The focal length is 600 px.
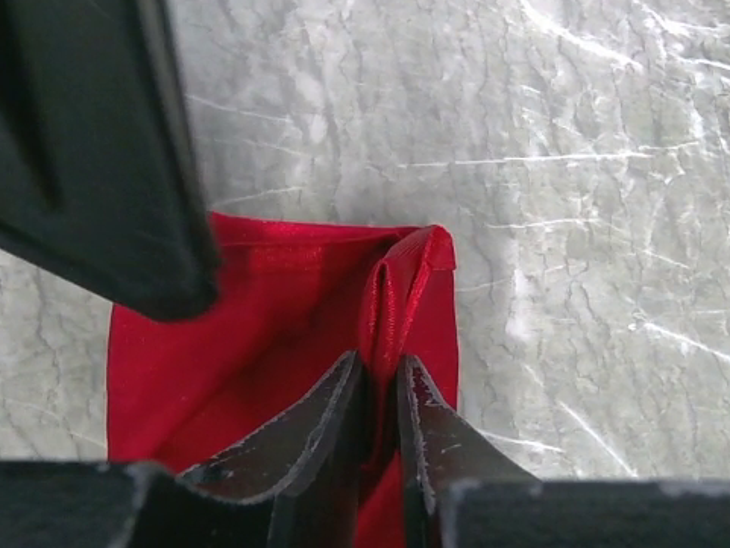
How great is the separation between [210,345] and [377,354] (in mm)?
53

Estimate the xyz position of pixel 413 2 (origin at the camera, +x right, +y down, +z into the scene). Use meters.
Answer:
(0.017, -0.094, 0.209)

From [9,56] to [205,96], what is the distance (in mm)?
111

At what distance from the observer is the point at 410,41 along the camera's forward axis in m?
0.205

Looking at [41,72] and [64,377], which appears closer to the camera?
[41,72]

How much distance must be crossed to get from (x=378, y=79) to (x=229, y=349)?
0.332 ft

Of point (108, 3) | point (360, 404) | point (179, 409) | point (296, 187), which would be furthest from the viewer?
point (296, 187)

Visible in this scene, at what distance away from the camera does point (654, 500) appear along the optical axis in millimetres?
31

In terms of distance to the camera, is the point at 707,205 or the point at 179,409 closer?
the point at 179,409

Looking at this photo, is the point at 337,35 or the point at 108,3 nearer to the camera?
the point at 108,3

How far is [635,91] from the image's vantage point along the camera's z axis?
0.208 m

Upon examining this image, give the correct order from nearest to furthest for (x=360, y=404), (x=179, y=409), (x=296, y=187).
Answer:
1. (x=360, y=404)
2. (x=179, y=409)
3. (x=296, y=187)

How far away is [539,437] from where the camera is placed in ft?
0.592

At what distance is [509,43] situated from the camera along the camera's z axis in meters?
0.208

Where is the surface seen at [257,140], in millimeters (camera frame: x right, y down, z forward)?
(-34, -42, 194)

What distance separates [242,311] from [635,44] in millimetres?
168

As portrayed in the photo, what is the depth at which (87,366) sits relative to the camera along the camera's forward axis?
0.577ft

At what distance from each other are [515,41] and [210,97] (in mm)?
106

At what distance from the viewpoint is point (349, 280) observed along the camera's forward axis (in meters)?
0.183

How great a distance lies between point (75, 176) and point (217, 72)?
10.9cm

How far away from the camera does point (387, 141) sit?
19.7 cm

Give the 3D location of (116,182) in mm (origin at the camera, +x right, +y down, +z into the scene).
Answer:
(-42, -15, 103)

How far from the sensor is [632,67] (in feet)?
0.689
